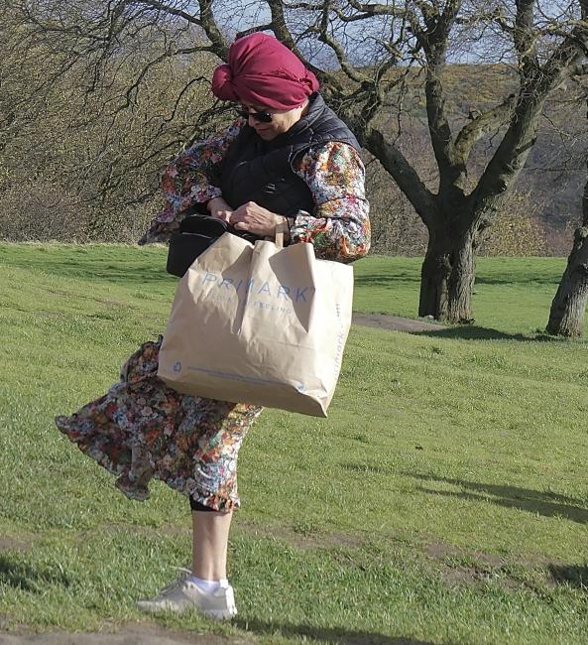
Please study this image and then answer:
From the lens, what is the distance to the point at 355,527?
6.82 m

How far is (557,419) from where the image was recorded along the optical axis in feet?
44.3

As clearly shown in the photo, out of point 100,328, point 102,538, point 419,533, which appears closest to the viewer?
point 102,538

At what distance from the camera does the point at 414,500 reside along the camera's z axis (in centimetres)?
795

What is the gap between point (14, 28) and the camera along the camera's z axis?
24.1m

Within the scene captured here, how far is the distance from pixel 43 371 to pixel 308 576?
6.32m

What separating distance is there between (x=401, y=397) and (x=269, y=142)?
9574 millimetres

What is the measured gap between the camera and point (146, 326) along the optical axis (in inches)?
615

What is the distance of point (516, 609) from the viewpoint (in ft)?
18.2

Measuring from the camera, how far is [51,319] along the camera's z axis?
15016 mm

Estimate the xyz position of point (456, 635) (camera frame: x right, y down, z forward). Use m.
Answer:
(0.68, 1.30, 4.67)

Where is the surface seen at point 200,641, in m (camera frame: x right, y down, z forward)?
(-0.33, 1.14, 4.00)

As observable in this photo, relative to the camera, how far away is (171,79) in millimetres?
27984

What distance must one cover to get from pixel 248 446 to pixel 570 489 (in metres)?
2.72

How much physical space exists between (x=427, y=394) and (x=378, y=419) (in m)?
2.22

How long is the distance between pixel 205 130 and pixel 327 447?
16.1m

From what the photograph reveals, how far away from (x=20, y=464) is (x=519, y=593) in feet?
9.95

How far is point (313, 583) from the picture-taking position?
5.27 m

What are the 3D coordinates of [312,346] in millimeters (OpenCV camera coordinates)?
(65, 84, 3896)

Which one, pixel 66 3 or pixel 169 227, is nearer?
pixel 169 227

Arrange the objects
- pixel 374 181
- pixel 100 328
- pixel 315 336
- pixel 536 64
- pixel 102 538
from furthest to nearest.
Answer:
pixel 374 181 → pixel 536 64 → pixel 100 328 → pixel 102 538 → pixel 315 336

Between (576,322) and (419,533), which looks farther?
(576,322)

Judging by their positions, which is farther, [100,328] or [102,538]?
[100,328]
